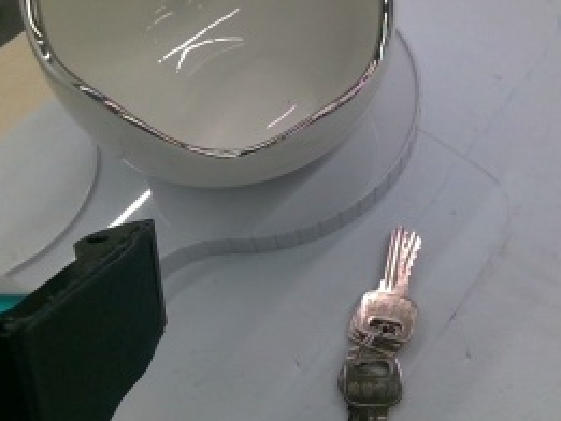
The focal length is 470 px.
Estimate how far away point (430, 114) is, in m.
0.246
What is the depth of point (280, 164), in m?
0.175
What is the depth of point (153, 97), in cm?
22.1
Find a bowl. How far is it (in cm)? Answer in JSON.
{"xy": [209, 56], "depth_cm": 23.2}
